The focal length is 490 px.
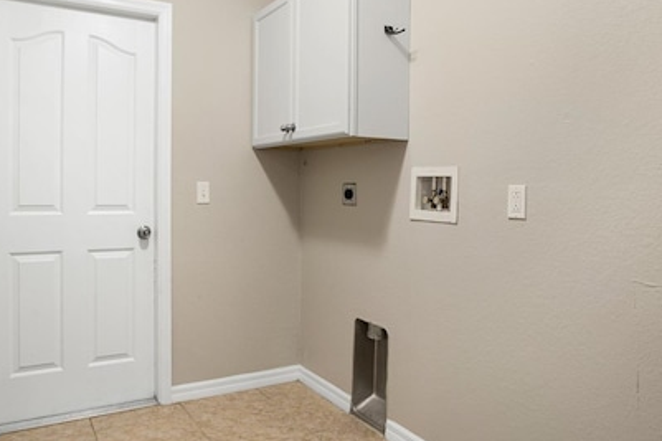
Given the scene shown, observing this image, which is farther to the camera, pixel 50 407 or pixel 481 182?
pixel 50 407

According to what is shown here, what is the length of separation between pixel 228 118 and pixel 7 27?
45.5 inches

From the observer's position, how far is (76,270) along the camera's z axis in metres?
2.31

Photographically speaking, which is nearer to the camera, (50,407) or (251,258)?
(50,407)

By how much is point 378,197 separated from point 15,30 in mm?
1888

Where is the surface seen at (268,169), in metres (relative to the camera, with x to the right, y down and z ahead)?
(-0.37, -0.30, 2.83)

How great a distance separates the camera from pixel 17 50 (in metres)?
2.09

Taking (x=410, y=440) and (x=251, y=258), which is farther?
(x=251, y=258)

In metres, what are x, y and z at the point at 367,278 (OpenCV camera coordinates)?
(0.16, 0.28, 2.47)

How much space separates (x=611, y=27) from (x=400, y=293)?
128 cm

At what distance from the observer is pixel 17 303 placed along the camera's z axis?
2187 millimetres

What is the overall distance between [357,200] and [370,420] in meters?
1.07

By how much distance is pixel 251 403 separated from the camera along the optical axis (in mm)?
2661

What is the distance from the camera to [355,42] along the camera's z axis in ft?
6.60

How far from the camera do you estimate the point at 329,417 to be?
257cm

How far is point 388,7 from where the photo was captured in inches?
82.8

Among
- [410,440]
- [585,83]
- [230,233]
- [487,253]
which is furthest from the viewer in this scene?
[230,233]

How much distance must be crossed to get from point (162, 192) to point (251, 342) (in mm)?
1015

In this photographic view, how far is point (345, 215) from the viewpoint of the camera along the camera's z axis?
2.60 meters

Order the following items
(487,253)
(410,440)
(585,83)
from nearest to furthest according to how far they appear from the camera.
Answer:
(585,83) < (487,253) < (410,440)

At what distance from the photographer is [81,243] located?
2.32 m

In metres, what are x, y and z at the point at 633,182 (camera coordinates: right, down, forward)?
(0.84, -0.11, 1.52)

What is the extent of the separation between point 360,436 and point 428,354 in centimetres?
55
